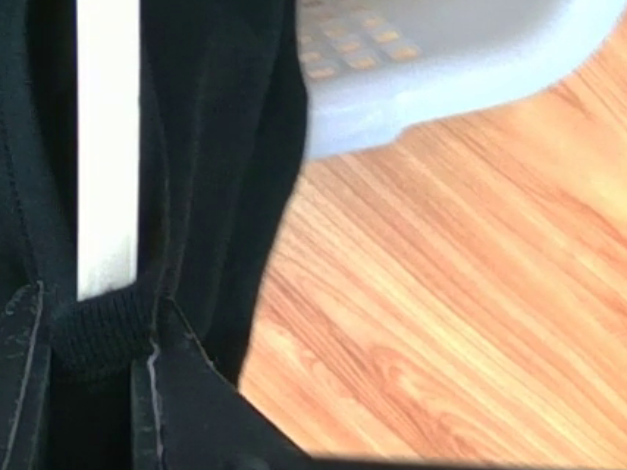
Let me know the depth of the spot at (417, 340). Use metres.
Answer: 0.374 m from the camera.
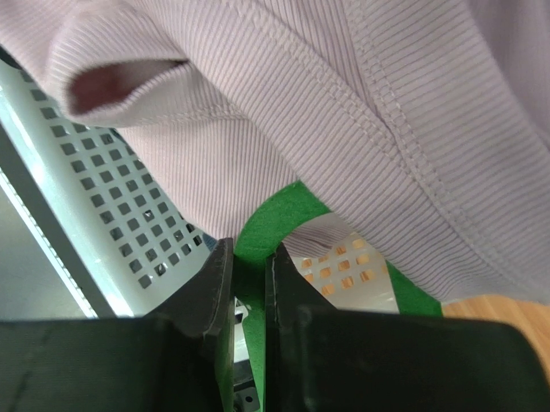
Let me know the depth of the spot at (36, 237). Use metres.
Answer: 0.307 m from the camera.
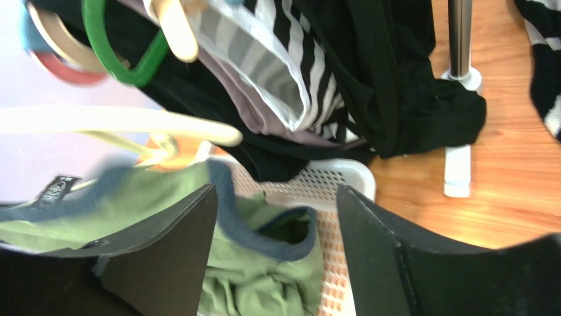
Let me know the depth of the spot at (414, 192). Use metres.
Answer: 0.418 m from the camera.
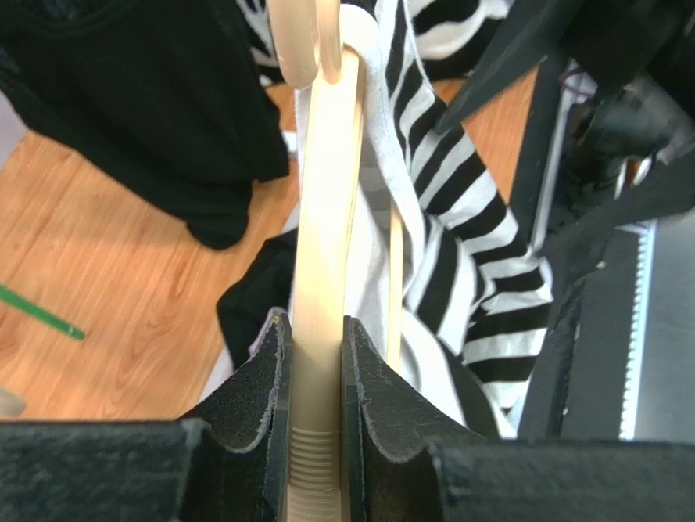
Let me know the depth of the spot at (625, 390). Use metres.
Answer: 0.534 m from the camera.
